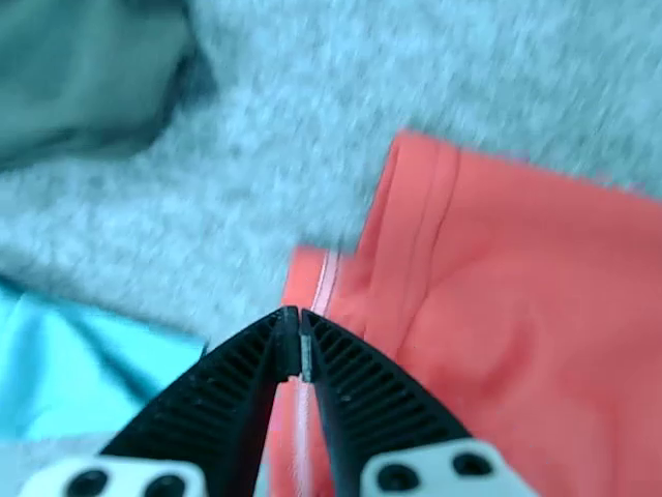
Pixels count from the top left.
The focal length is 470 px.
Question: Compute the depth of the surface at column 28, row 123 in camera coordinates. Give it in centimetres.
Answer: 11.3 cm

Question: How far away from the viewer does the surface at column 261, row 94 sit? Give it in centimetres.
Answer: 14.1 cm

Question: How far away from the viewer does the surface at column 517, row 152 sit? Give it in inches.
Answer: 5.9 in

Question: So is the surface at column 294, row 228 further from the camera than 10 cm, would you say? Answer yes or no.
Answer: Yes

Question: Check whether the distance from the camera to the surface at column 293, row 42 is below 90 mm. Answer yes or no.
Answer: No

